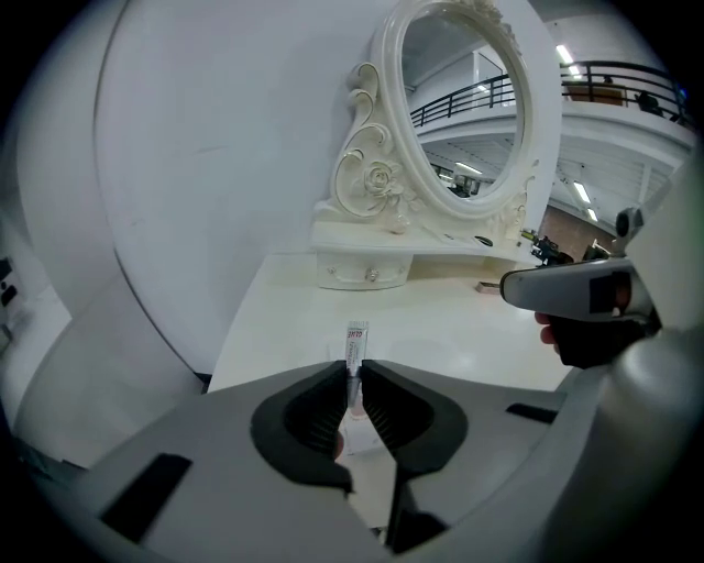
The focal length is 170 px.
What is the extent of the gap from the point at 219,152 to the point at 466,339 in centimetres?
58.3

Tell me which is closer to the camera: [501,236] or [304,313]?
[304,313]

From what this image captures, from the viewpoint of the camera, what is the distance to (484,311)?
28.3cm

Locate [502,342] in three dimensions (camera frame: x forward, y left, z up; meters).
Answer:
(0.217, -0.255, -0.107)

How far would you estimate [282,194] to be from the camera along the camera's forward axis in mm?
319

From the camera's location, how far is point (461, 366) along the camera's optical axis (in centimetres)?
18.3

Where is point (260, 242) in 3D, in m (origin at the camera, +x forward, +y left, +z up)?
(0.363, 0.221, 0.091)

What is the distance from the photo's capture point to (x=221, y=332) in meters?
0.481

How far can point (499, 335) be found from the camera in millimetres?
229

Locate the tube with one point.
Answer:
(355,343)

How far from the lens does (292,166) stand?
293 mm

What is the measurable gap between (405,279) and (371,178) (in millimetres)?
211

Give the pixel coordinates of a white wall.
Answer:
(219, 144)

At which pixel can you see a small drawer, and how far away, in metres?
(369,271), 0.270 metres

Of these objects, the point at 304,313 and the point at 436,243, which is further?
the point at 436,243

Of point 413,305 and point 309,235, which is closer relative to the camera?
point 413,305

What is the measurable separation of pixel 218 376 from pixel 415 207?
46.1 cm

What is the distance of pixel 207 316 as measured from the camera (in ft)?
1.433

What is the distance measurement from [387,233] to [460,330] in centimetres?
21.8

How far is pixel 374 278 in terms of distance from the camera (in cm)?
27.0
